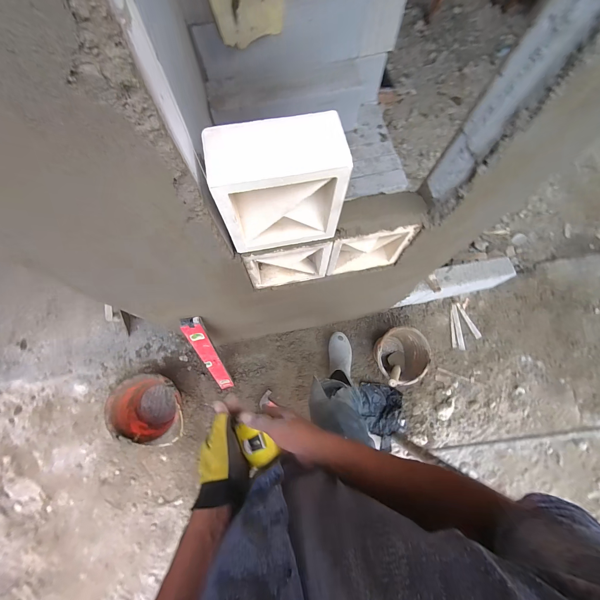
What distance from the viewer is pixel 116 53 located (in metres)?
0.213

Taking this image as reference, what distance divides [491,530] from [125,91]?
0.539 meters

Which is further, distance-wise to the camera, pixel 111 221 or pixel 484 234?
pixel 484 234

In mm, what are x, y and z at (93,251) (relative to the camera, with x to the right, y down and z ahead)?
(-319, -76, 426)

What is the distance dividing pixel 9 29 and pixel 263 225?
0.335 m

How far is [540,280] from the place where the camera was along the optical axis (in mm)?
1507

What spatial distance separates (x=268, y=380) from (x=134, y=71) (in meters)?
1.243

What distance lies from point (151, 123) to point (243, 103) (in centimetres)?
95.3

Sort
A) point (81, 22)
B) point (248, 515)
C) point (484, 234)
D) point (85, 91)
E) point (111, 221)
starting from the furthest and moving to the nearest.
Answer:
point (484, 234)
point (111, 221)
point (248, 515)
point (85, 91)
point (81, 22)

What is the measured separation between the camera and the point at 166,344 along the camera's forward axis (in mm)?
1367

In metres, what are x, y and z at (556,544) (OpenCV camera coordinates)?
(0.207, 0.198, 0.223)

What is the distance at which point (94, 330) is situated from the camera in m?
1.411

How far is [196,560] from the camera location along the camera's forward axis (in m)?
0.345

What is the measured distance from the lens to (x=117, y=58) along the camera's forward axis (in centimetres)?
21.5

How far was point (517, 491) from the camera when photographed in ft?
4.044

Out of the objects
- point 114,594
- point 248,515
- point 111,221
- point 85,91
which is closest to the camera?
point 85,91

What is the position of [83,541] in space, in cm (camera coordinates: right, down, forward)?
(-95.6, 106.5, 122.0)

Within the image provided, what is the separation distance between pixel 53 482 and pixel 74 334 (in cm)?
68.3

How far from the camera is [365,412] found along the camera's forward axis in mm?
1303

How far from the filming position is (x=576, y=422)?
130.3cm

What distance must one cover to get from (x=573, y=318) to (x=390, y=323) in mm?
998

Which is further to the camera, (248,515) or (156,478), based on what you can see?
(156,478)

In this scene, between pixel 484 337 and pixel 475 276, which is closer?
pixel 475 276
